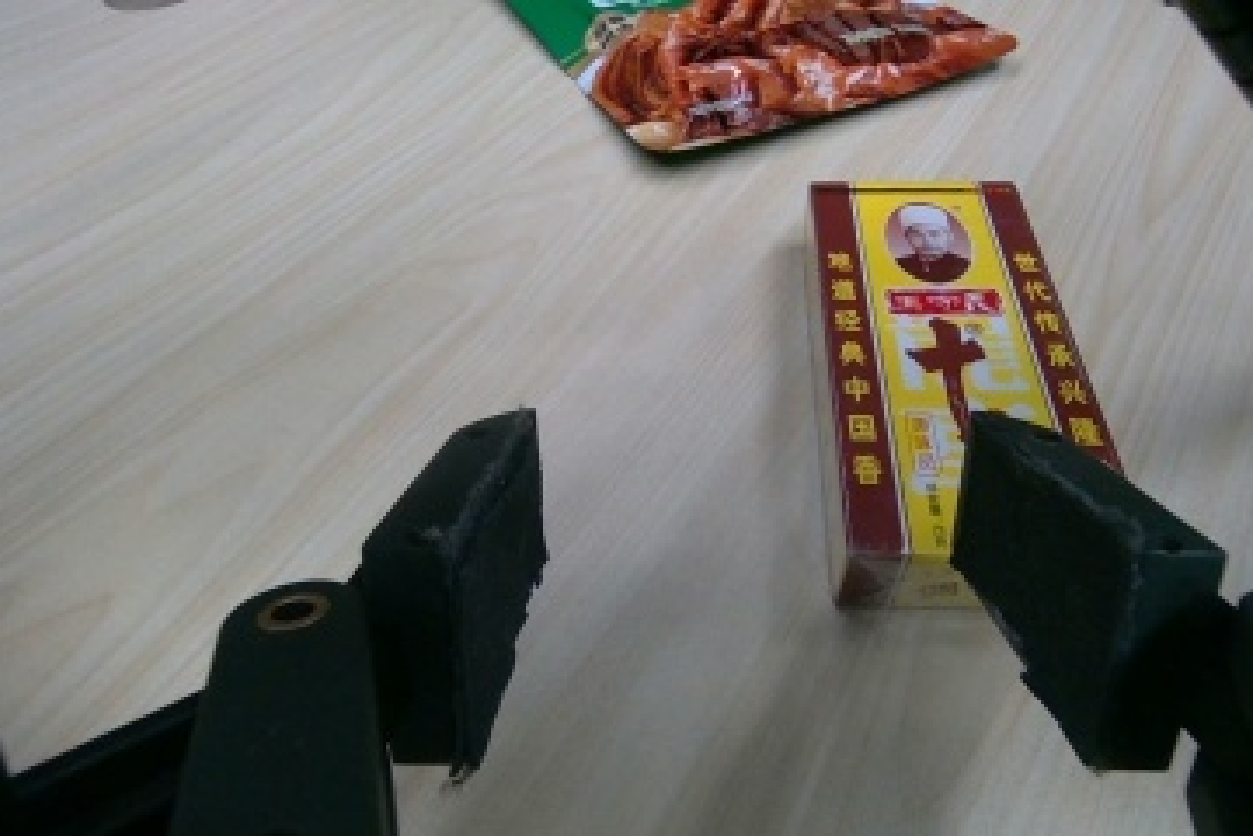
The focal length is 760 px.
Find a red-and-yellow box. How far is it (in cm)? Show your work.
Pixel: (944, 339)
Endpoints: (820, 399), (1087, 378)
Apparent size = sqrt((1087 - 820)^2 + (399 - 378)^2) = 268 px
Real size: about 6.0 cm
Distance = focal length * real size / apparent size = 760 * 6.0 / 268 = 17.0 cm
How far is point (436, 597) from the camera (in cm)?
6.9
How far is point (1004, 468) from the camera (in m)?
0.091
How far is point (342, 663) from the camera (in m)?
0.061
